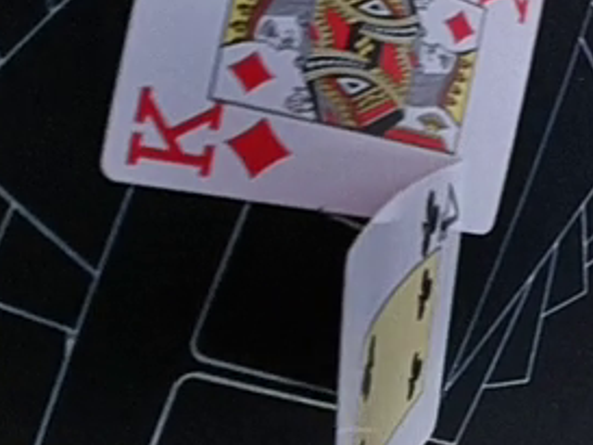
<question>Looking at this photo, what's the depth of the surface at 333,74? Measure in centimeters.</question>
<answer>approximately 13.1 centimeters</answer>
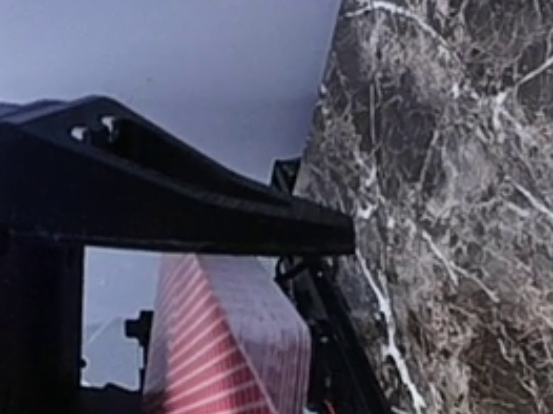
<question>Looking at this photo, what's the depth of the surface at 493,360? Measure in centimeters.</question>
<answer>approximately 34.4 centimeters</answer>
